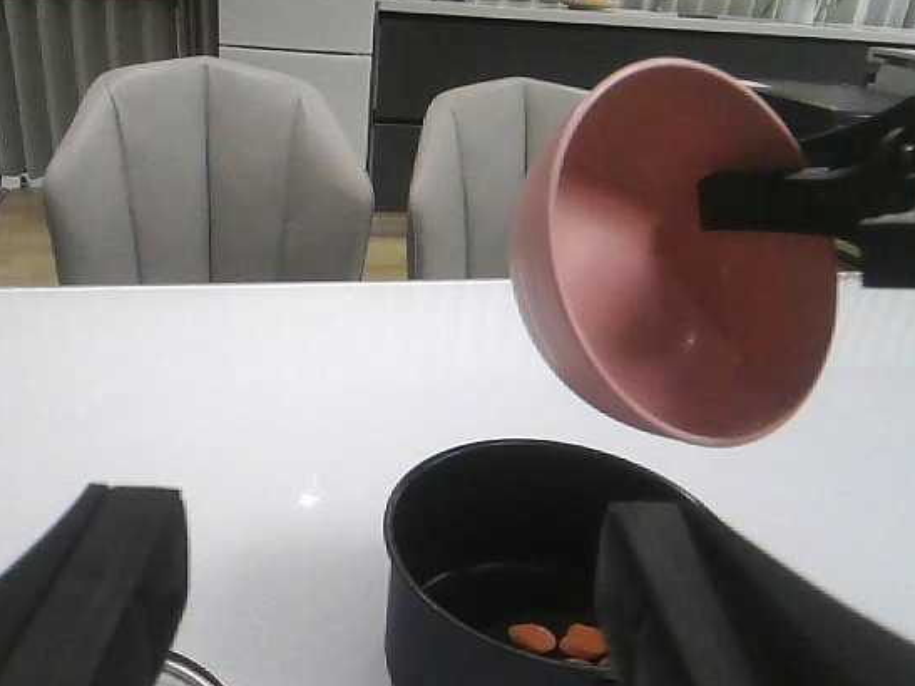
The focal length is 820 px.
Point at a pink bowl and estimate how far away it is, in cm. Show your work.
Pixel: (691, 333)
Edge pixels: (545, 147), (820, 367)
Apparent size = sqrt((820 - 545)^2 + (367 - 147)^2) = 352 px
Physical size: about 12.3 cm
Depth = focal length * physical size / apparent size = 820 * 12.3 / 352 = 28.7 cm
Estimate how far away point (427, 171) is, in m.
1.282
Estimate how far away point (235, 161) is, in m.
1.305
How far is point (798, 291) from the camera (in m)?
0.297
